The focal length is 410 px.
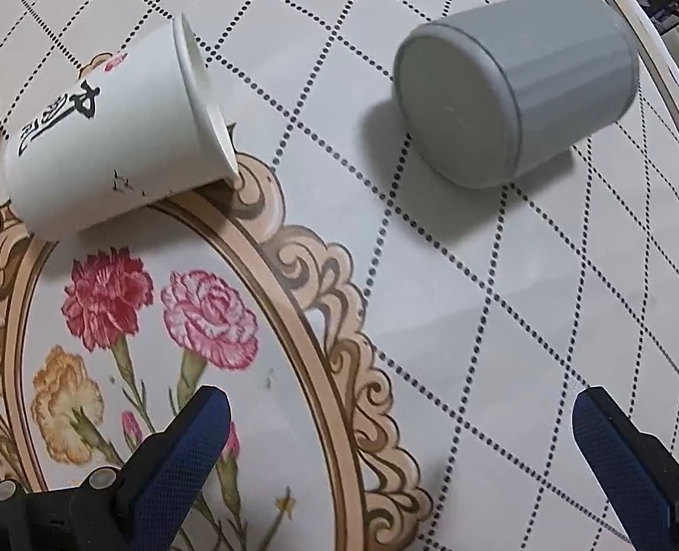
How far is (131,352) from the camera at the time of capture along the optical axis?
0.549 feet

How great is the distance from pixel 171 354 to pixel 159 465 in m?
0.099

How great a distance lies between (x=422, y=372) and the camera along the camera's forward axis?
184 millimetres

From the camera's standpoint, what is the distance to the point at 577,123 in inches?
5.90

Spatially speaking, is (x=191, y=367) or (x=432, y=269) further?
(x=432, y=269)

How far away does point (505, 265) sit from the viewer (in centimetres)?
19.9

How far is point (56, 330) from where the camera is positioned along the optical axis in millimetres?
163

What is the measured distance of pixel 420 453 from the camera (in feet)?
0.580

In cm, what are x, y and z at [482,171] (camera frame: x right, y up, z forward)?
(6.1, 4.5, 16.5)

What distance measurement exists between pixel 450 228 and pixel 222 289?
0.372ft

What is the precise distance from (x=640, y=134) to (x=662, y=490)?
292mm

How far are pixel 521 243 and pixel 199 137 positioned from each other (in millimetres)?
166

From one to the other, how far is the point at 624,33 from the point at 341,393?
0.732 ft

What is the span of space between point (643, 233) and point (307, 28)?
10.03 inches

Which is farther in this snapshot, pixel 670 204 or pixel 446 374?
pixel 670 204

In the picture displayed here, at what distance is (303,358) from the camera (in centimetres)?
17.7

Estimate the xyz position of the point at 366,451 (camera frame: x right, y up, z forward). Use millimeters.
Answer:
(10, -80, 174)

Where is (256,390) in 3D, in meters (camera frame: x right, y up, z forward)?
(-0.037, -0.050, 0.173)

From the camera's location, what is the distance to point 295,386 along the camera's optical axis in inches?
6.92

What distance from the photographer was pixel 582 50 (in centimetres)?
13.4

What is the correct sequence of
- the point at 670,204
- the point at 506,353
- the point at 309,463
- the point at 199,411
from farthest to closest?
the point at 670,204
the point at 506,353
the point at 309,463
the point at 199,411

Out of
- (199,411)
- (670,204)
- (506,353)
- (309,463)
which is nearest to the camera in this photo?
(199,411)

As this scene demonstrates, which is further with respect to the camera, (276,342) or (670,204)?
(670,204)
